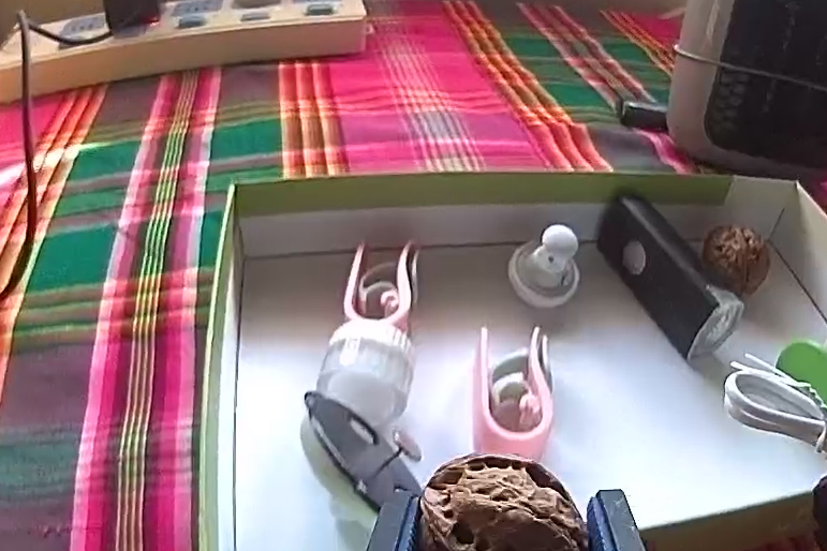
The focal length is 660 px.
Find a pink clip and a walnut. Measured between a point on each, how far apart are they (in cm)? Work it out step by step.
Pink clip: at (373, 297), depth ~ 21.5 cm
Walnut: at (504, 534), depth ~ 10.3 cm
Difference across the image ~ 6.2 cm
Depth difference = 21.5 - 10.3 = 11.2 cm
Straight-line distance = sqrt(difference across the image**2 + depth difference**2) = sqrt(6.2**2 + 11.2**2) = 12.8 cm
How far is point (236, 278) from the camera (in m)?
0.213
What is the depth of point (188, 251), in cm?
23.7
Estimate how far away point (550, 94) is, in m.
0.376
